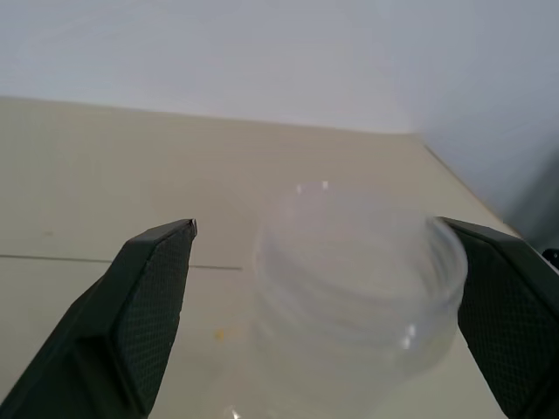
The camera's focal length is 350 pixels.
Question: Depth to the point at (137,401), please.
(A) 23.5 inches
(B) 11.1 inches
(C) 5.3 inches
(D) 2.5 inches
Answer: D

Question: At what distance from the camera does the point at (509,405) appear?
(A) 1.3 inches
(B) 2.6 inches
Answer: B

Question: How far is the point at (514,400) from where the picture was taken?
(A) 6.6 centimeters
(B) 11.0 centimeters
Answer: A

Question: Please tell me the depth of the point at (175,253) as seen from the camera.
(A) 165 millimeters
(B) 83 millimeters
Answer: B

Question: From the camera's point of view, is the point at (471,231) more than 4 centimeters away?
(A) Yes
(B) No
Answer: A

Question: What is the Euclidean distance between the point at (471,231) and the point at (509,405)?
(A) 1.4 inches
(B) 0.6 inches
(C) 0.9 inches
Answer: A

